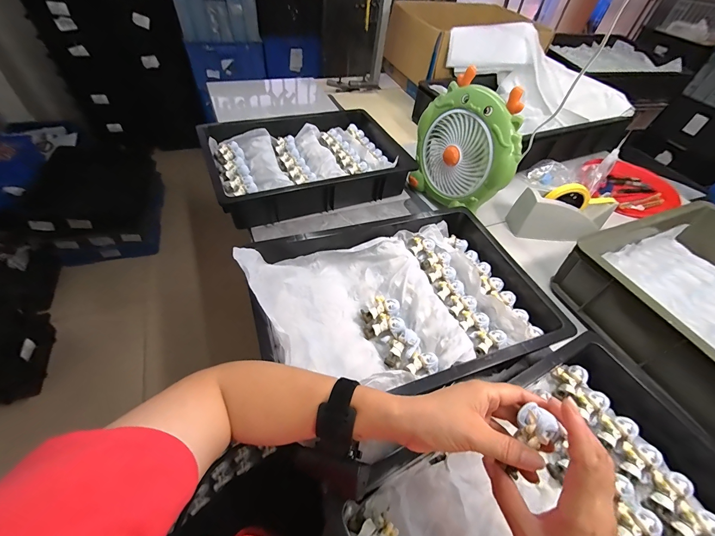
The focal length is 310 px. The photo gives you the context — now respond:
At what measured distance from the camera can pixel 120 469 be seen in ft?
0.667

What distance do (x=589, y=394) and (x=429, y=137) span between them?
57.7 cm

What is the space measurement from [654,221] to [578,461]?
23.21 inches

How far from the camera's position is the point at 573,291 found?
1.901ft

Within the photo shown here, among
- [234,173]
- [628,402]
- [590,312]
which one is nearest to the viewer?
[628,402]

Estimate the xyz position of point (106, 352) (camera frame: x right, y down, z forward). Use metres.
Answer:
(-1.197, 0.403, 1.482)

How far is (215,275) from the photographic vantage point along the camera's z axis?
7.301ft

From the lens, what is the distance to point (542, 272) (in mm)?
657

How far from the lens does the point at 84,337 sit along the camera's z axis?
1.472m

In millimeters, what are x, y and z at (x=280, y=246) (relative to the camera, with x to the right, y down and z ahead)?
(-129, -36, 521)

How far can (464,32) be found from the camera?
3.084 ft

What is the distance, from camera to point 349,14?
5.884 feet

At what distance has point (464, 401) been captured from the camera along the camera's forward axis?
0.268 meters

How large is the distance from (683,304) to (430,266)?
1.501 ft

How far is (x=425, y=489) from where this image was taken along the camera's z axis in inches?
13.80

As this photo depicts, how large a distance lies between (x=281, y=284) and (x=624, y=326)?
571mm

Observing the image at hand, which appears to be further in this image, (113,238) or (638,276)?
(113,238)

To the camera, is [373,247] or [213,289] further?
[213,289]

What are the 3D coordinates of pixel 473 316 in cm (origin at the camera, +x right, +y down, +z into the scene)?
(18.8, 7.9, 50.4)

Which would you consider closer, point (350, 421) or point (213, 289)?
point (350, 421)

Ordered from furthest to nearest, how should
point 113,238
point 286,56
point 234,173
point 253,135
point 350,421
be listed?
point 286,56 → point 113,238 → point 253,135 → point 234,173 → point 350,421

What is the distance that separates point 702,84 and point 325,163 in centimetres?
198.9

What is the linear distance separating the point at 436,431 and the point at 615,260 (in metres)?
0.599
